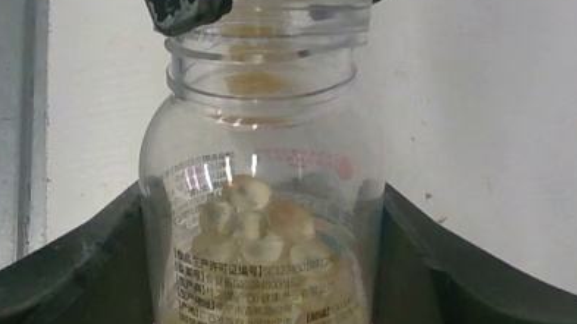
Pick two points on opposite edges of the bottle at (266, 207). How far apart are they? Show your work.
Actual size ≈ 4.8 cm
Edges: (143, 207), (380, 207)
Apparent size = 380 - 143 = 237 px
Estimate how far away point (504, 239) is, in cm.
32.6
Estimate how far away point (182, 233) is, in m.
0.11
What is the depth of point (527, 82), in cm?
35.0
